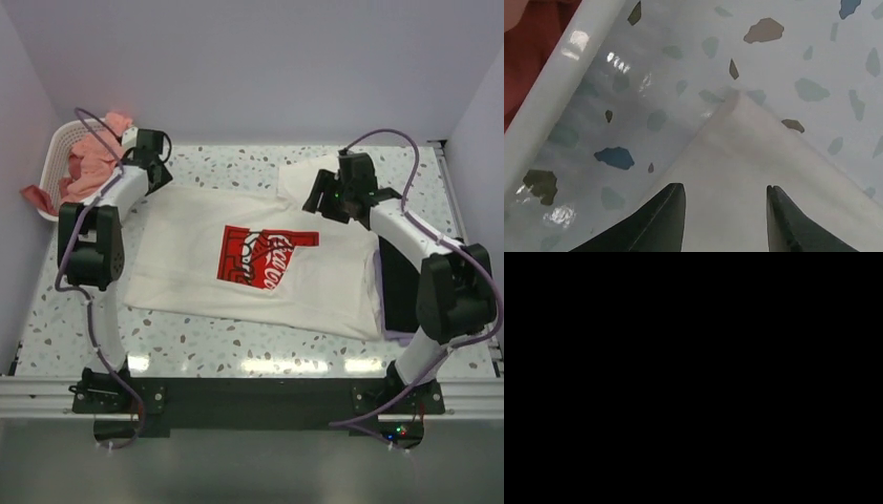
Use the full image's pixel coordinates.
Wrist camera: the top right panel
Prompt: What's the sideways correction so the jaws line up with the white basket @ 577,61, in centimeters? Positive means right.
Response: -4.0

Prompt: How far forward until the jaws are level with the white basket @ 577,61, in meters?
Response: 0.005

